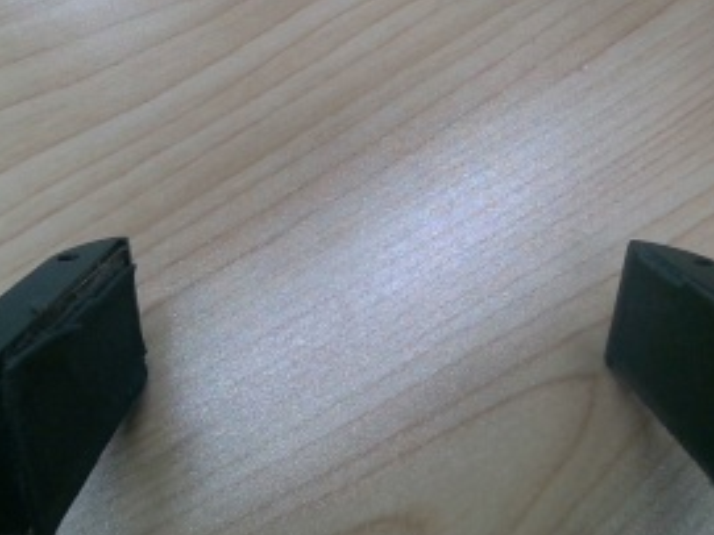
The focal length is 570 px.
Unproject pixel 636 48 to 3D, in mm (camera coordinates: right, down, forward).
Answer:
(68, -53, 142)

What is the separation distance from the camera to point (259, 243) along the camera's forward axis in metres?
0.114

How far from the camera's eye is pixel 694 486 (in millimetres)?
101

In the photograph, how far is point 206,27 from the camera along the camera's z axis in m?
0.137

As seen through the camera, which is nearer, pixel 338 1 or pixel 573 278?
pixel 573 278

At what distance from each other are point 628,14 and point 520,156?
0.055 meters

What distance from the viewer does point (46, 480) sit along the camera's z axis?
6.6 centimetres

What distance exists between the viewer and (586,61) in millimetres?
139

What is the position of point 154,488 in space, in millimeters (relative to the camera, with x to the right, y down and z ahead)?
(-34, 38, 95)

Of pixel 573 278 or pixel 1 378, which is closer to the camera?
pixel 1 378

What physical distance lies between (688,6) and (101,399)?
0.535ft

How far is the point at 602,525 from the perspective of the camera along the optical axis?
9.7 cm

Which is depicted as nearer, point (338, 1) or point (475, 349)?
point (475, 349)

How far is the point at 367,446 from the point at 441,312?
2.9 centimetres

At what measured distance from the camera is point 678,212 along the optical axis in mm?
124

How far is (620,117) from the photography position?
0.436 ft

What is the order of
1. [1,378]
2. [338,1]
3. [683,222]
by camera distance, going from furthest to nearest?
[338,1] > [683,222] > [1,378]

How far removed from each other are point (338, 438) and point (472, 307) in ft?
0.118

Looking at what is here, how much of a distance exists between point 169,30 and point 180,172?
41 mm

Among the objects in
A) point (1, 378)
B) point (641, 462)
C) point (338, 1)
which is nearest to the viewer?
point (1, 378)

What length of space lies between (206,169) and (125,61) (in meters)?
0.036

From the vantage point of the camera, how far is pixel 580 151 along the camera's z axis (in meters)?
0.128

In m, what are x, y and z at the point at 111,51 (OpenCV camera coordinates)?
(-0.057, -0.050, 0.132)
